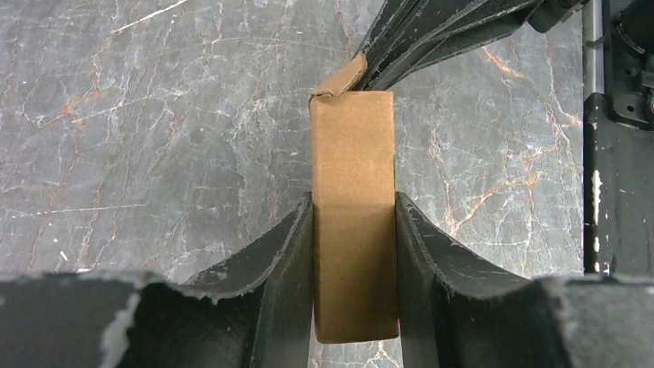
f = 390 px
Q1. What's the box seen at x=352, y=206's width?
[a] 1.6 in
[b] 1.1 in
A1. [b]

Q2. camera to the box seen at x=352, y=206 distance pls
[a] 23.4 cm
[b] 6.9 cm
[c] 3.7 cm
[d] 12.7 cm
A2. [d]

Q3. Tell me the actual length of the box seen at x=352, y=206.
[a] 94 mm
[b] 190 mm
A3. [a]

